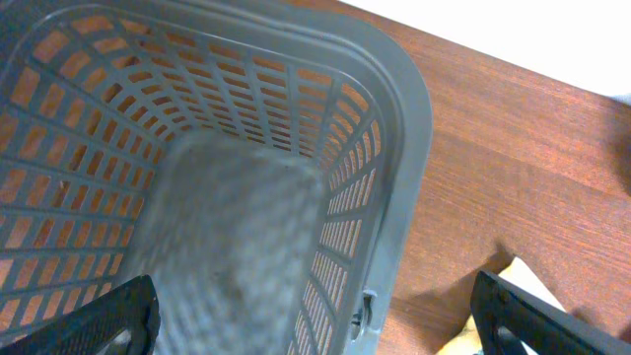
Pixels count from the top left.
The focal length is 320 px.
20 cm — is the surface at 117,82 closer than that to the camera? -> Nope
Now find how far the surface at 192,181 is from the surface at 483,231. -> Roughly 0.415 m.
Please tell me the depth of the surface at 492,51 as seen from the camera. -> That's 0.503 m.
